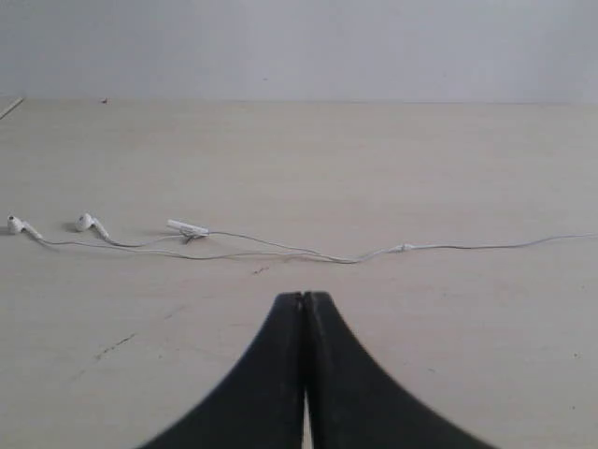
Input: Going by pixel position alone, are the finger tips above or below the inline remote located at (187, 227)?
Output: below
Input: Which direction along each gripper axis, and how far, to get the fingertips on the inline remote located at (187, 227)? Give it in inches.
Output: 4.1 to the left; 3.9 down; 11.4 forward
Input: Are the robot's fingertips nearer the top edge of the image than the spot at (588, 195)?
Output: no
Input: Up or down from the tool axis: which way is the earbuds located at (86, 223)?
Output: down
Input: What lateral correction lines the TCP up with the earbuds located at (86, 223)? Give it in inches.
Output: 7.7 to the left
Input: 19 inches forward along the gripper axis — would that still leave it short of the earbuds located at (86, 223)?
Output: no
